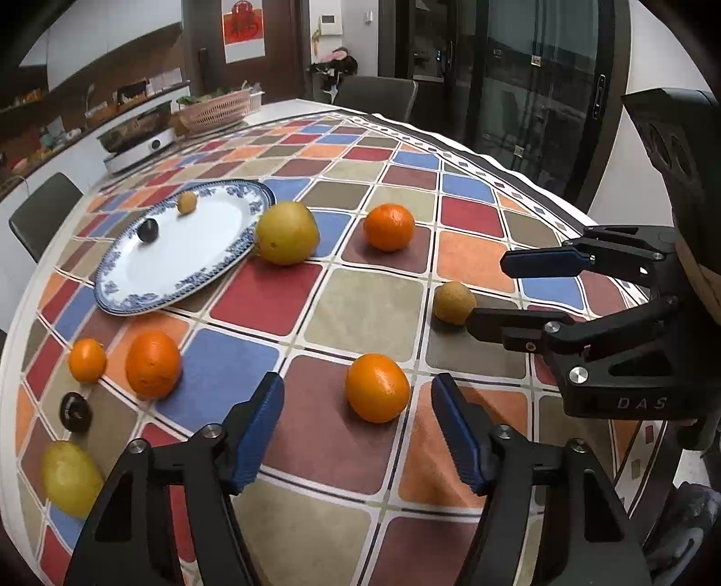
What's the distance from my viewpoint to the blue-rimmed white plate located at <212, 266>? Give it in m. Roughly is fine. Approximately 0.20 metres.
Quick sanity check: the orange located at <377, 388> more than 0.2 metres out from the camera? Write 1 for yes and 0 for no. 0
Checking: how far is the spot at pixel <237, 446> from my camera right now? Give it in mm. Approximately 69 millimetres.
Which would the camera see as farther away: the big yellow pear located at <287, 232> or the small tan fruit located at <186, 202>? The small tan fruit.
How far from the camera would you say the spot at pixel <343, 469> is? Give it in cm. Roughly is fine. Approximately 12 centimetres.
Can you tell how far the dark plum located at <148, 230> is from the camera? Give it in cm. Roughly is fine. Approximately 23 centimetres.
